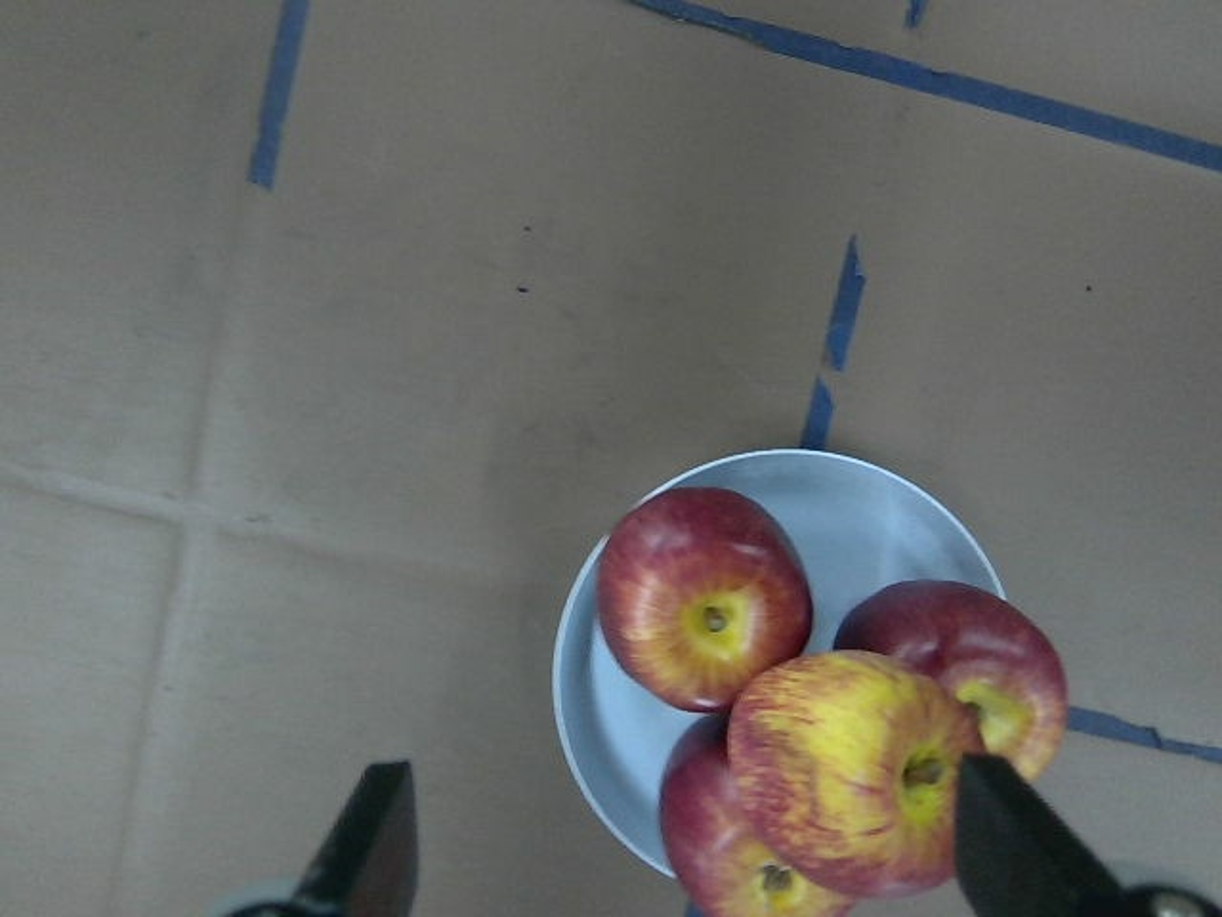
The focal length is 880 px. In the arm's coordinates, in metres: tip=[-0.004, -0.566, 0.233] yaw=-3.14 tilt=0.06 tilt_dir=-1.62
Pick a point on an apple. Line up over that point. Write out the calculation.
Apple: at (707, 602)
Going straight down, the gripper lands at: (652, 626)
Error right in the picture ≈ 0.018 m
Error up in the picture ≈ 0.007 m
Picture right, in the arm's axes = (cos(yaw), sin(yaw)) = (cos(-3.14), sin(-3.14)) = (-1.000, -0.002)
Picture up, in the arm's axes = (-sin(yaw), cos(yaw)) = (0.002, -1.000)
Move = error right × picture right + error up × picture up = 0.018 × (-1.000, -0.002) + 0.007 × (0.002, -1.000) = (-0.018, -0.007) m
Goal = tip + move = (-0.004, -0.566) + (-0.018, -0.007) = (-0.022, -0.573) m
Length of the move = √((-0.018)² + (-0.007)²) = 0.019 m
Lined up before the move (within 0.02 m)? 0.019 < 0.02, so yes
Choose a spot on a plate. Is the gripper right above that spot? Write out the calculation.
Plate: at (863, 526)
Going straight down, the gripper lands at: (652, 626)
Error right in the picture ≈ 0.087 m
Error up in the picture ≈ 0.024 m
Picture right, in the arm's axes = (cos(yaw), sin(yaw)) = (cos(-3.14), sin(-3.14)) = (-1.000, -0.002)
Picture up, in the arm's axes = (-sin(yaw), cos(yaw)) = (0.002, -1.000)
Move = error right × picture right + error up × picture up = 0.087 × (-1.000, -0.002) + 0.024 × (0.002, -1.000) = (-0.087, -0.024) m
Goal = tip + move = (-0.004, -0.566) + (-0.087, -0.024) = (-0.091, -0.590) m
Length of the move = √((-0.087)² + (-0.024)²) = 0.090 m
Lined up (within 0.02 m)? 0.090 ≥ 0.02, so no
